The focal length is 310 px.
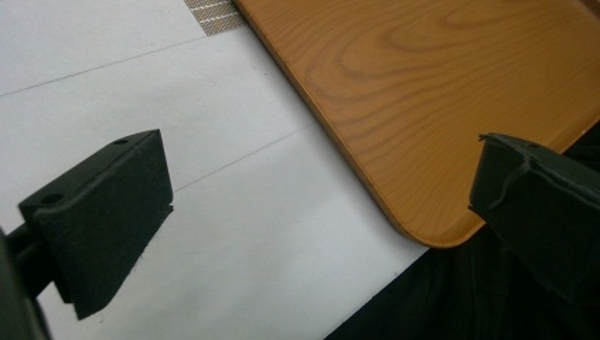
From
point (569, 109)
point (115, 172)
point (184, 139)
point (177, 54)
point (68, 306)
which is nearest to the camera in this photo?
point (115, 172)

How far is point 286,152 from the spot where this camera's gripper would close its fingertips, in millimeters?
86

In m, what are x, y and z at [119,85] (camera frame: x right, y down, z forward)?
(-0.108, -0.050, 0.182)

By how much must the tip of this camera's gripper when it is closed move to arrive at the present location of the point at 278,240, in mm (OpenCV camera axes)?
(-17, 43, 62)

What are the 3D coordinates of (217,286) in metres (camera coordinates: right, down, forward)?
(-0.041, 0.058, 0.153)

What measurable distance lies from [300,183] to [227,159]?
4.6 cm

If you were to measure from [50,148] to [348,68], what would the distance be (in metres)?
0.190

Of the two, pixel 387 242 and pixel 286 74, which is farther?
pixel 286 74

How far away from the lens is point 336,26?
0.240 metres

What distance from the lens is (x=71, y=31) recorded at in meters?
0.187

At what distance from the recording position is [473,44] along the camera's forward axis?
27.3 cm

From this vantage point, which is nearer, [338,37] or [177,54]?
[177,54]

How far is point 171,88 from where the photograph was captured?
0.623 feet

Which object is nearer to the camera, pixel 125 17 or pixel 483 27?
pixel 125 17

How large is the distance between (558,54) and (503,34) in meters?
0.063

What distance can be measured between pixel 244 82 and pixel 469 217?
0.565 ft

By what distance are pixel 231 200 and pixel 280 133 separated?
0.176 feet

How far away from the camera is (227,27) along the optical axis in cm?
21.9

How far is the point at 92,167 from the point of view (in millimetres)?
66

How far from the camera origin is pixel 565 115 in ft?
0.873

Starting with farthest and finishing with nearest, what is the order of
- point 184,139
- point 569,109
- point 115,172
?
point 569,109, point 184,139, point 115,172

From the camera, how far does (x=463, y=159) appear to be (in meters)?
0.220

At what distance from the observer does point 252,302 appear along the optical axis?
0.154m

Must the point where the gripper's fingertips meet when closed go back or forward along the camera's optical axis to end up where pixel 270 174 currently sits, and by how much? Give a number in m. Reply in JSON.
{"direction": "forward", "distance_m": 0.076}

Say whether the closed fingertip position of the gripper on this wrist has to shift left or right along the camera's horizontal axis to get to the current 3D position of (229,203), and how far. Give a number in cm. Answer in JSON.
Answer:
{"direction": "left", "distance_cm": 4.4}

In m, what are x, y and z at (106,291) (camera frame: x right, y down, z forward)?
(-0.042, 0.026, 0.066)
